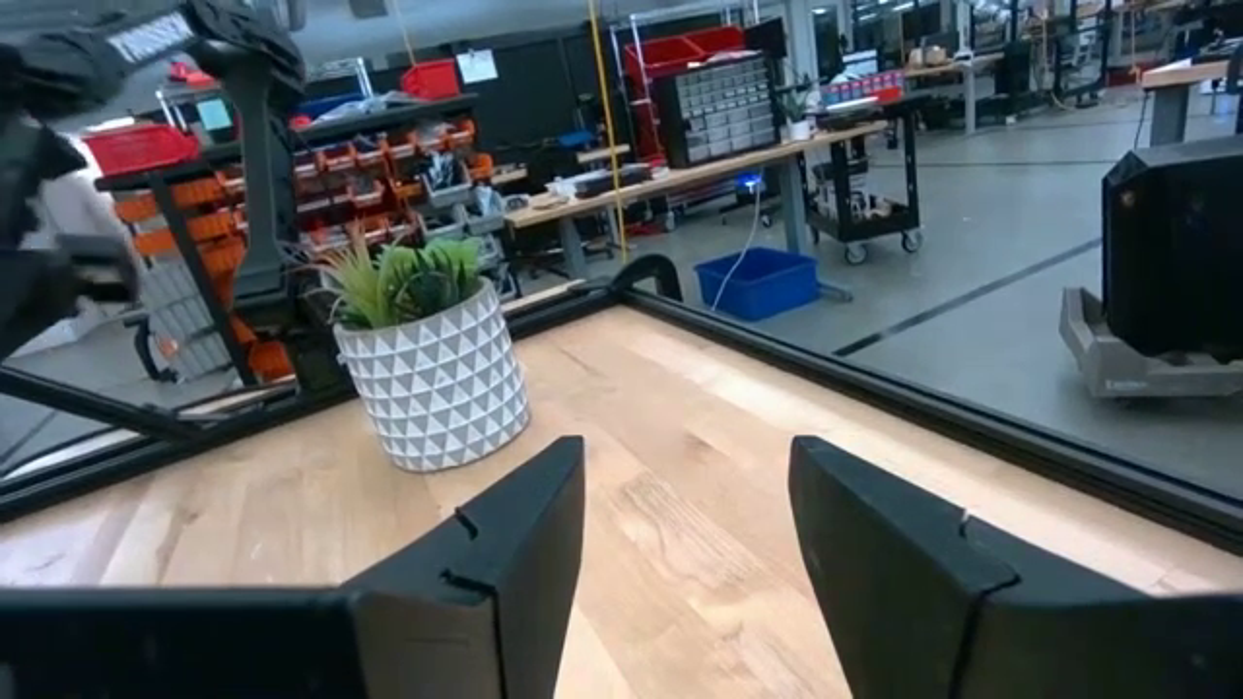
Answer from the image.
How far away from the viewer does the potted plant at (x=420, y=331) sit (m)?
0.455

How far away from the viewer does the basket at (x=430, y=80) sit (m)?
2.154

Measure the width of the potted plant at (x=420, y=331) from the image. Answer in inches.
4.8

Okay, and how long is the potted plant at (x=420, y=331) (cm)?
17.6

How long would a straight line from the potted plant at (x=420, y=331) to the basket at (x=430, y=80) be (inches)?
78.8

